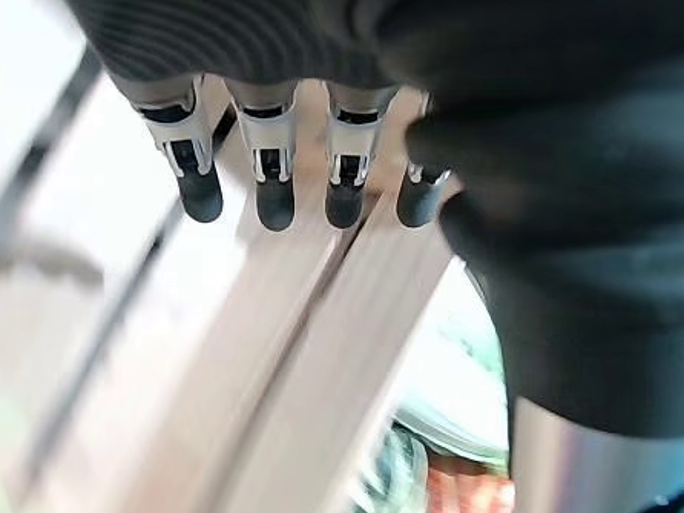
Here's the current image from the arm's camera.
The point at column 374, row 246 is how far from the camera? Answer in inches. 10.9 inches, roughly.
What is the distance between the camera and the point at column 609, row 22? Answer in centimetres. The point at column 609, row 22 sits about 4.1 centimetres away.
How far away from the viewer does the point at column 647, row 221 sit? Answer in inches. The depth is 1.9 inches.
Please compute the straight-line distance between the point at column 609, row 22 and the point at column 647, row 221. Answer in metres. Just about 0.018 metres.
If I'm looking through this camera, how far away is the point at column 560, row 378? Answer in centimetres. 6.1 centimetres from the camera.
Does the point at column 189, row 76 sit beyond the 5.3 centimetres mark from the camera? yes
